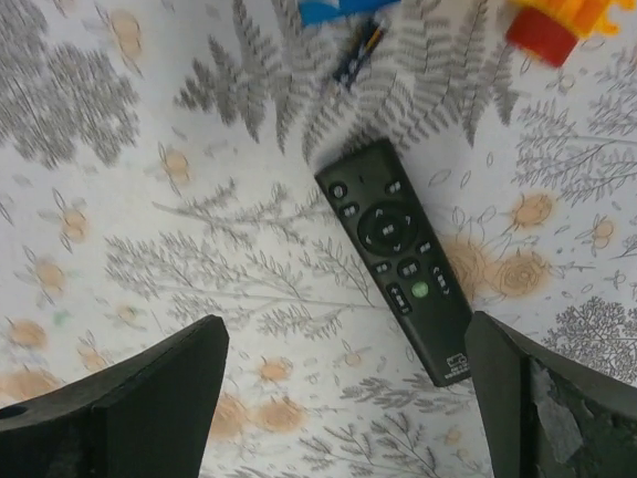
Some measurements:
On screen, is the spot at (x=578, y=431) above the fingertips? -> no
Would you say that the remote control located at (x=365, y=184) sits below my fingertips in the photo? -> no
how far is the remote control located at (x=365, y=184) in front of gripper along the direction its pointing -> 9.3 cm
